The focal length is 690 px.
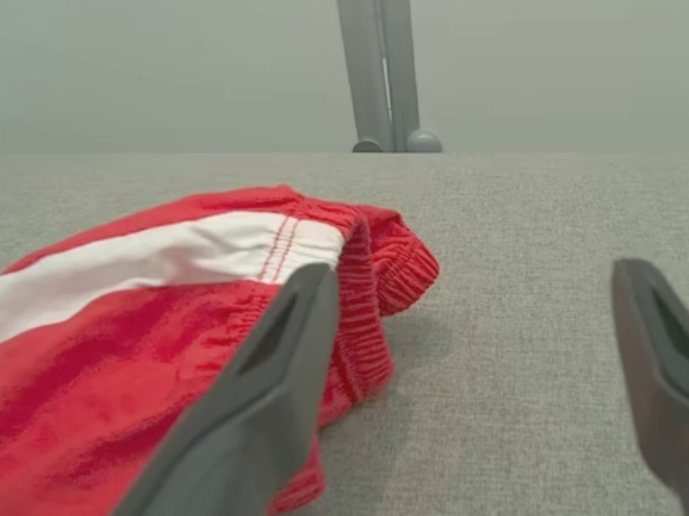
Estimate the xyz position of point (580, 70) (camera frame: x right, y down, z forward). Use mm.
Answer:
(243, -194, 676)

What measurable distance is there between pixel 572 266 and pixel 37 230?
287 mm

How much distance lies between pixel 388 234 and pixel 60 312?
0.107m

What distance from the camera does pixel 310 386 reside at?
9.3 centimetres

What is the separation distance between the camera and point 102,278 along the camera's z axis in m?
0.207

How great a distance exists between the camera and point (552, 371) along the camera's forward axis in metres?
0.255

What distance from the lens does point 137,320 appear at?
20.1 centimetres

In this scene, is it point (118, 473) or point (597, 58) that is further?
point (597, 58)

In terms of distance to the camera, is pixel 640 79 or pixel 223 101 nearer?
pixel 640 79

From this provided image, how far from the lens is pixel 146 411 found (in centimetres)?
18.0

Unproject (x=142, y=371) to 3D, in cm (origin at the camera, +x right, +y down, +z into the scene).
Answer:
(-5.3, 3.0, 19.4)

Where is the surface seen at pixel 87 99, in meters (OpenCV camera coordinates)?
(-0.289, -0.182, 0.825)

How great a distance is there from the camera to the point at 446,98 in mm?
733

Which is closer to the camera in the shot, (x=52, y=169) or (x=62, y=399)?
(x=62, y=399)

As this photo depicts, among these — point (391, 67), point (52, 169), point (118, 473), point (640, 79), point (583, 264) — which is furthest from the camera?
point (391, 67)

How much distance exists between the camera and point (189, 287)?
0.200m

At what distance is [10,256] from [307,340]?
0.328 metres

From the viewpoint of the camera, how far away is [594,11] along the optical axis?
638 mm

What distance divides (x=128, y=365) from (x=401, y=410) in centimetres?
9.8

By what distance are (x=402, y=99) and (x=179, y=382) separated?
0.612 meters

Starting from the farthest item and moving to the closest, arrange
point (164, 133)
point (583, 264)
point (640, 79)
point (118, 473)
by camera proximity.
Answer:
point (164, 133) > point (640, 79) > point (583, 264) > point (118, 473)

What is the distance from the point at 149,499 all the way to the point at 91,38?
79.5cm

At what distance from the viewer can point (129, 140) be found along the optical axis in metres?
0.843
